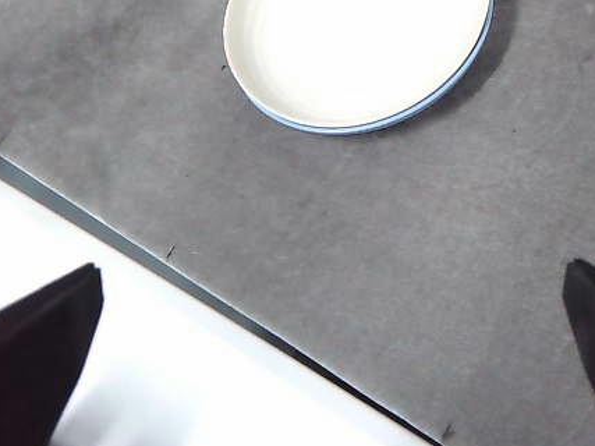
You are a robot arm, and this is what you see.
Prompt: Fingertips: closer than 20 centimetres to the white plate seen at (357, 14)?
Response: no

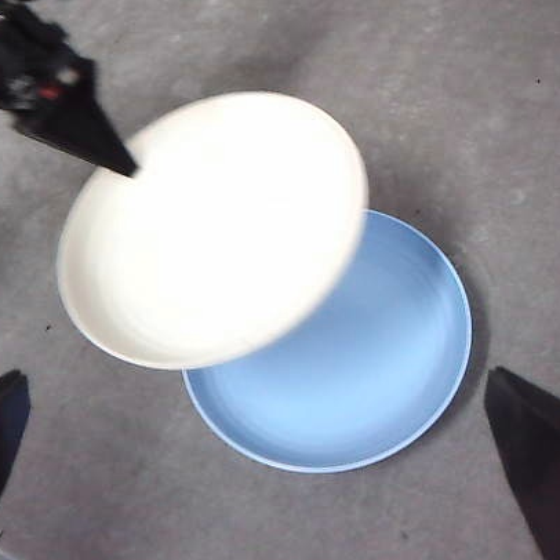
Prompt: Fingertips: closer than 40 centimetres to the blue plate seen at (335, 396)?
Response: yes

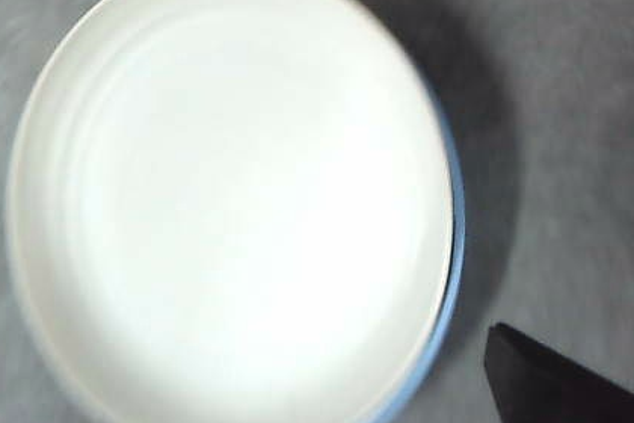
Prompt: Fingertips: closer than 9 centimetres to the white plate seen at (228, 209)?
Response: no

